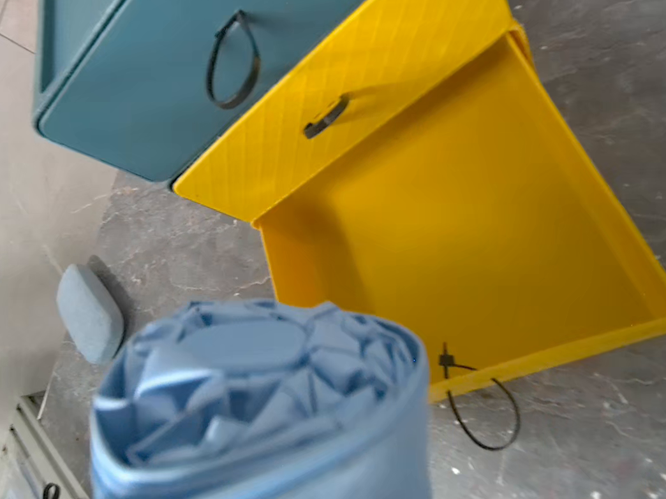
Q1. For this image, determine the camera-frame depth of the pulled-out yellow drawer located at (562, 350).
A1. 8.7 inches

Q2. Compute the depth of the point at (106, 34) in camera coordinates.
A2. 6.0 inches

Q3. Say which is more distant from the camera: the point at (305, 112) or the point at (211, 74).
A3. the point at (305, 112)

